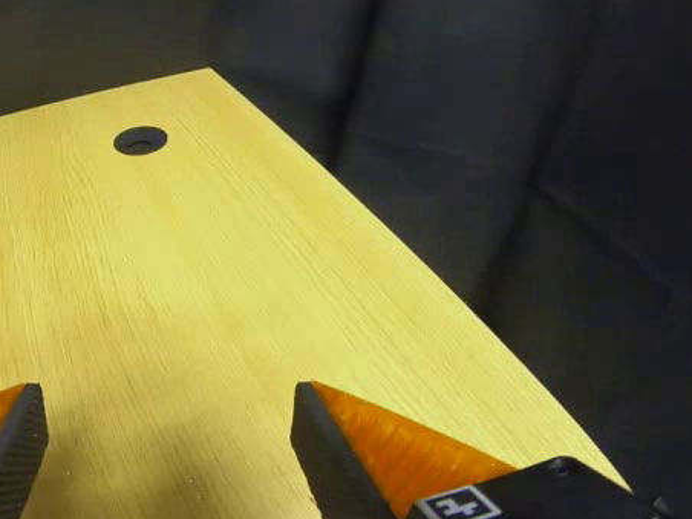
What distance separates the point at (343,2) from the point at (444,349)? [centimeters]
47.5 centimetres.
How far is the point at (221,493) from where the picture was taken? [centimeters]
22.8 centimetres.
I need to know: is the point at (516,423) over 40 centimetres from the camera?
Nope.
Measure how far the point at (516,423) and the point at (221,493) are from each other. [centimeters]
17.5 centimetres.
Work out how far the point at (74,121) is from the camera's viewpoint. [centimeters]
44.8 centimetres.
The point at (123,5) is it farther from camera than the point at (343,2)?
Nope.
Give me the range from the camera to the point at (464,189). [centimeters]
62.7 centimetres.
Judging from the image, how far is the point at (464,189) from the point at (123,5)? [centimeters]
48.5 centimetres.
